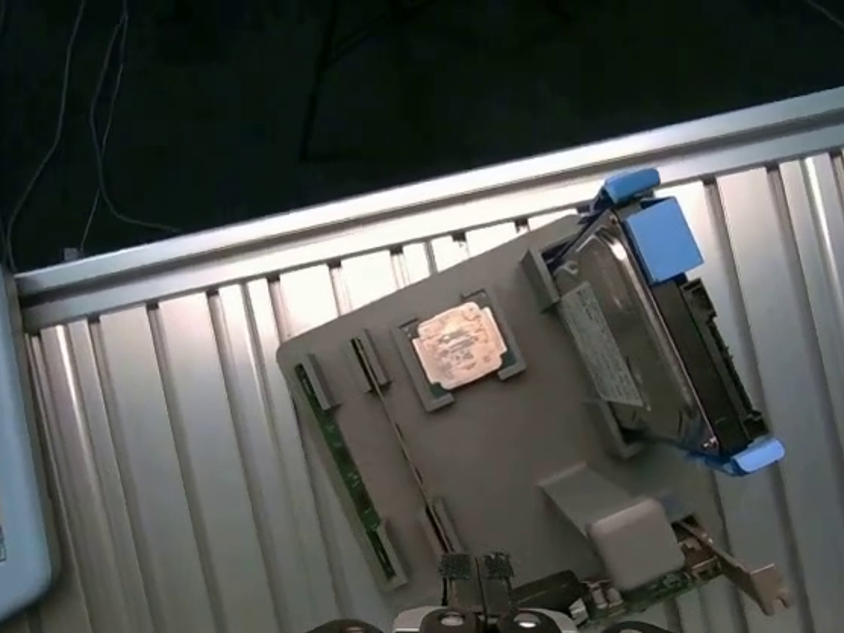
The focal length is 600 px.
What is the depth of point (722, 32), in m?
1.18
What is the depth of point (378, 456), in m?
0.36
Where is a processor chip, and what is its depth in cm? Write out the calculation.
Position in the image: (459, 347)
Endpoints: (421, 362), (499, 328)
Span in pixels = √((499 − 421)² + (362 − 328)²) = 85 px
Actual span ≈ 5.0 cm
Distance = focal length × actual span ÷ span in pixels = 600 × 5.0 ÷ 85 = 35.3 cm
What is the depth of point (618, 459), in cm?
36.0
